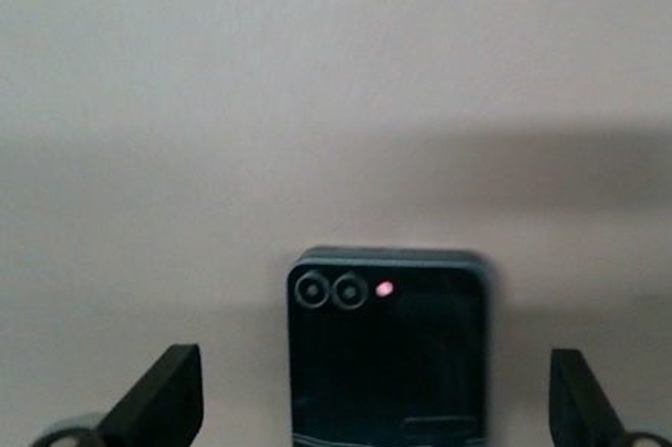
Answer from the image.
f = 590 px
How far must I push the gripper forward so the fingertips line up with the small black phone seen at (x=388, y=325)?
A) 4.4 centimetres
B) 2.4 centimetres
A) 4.4 centimetres
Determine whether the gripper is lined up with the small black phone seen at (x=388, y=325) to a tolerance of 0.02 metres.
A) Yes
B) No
A) Yes
